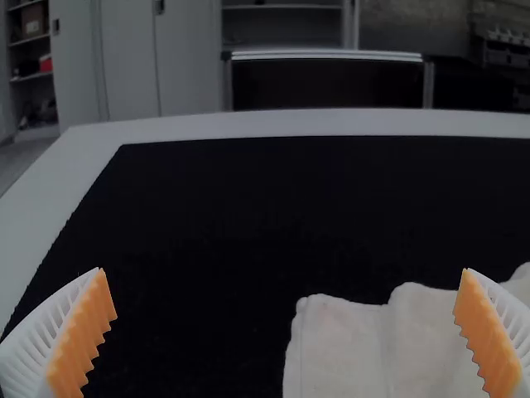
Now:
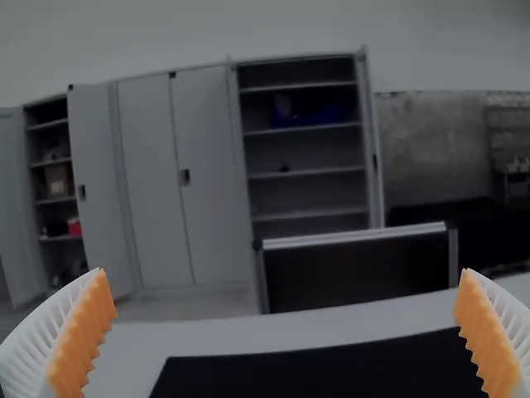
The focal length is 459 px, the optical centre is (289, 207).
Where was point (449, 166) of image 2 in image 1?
[428, 21]
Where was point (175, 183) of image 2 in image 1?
[150, 11]
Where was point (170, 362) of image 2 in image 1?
[123, 148]
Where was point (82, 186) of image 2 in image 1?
[56, 20]
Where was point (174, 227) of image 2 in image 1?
[144, 56]
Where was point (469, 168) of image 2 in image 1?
[449, 27]
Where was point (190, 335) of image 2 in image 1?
[148, 127]
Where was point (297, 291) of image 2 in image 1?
[264, 104]
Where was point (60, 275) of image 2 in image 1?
[29, 116]
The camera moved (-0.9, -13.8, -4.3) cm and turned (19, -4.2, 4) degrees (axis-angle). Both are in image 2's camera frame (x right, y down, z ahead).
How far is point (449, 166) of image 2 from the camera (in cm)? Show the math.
Same point in image 1: (428, 21)
Lens distortion: too large to triangulate
Depth by eye ≈ 397.6 cm
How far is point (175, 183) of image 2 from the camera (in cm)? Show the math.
Same point in image 1: (150, 11)
Lens distortion: too large to triangulate
Depth by eye ≈ 348.7 cm
